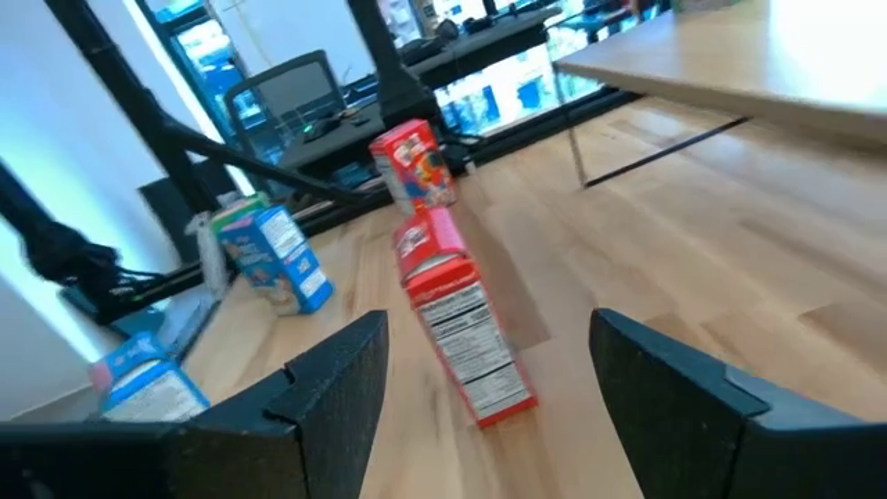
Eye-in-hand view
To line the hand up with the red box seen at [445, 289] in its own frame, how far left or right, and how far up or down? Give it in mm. left: 14 mm, then down: 46 mm
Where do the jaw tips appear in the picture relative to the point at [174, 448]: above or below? above
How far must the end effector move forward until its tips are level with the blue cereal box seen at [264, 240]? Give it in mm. 348 mm
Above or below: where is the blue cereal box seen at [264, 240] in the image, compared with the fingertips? above
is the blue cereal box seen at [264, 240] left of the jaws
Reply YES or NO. YES
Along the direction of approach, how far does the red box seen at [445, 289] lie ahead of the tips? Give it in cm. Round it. 12 cm
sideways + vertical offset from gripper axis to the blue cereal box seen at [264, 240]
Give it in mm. left: 209 mm, then down: 100 mm
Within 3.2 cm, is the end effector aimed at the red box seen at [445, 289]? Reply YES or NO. NO
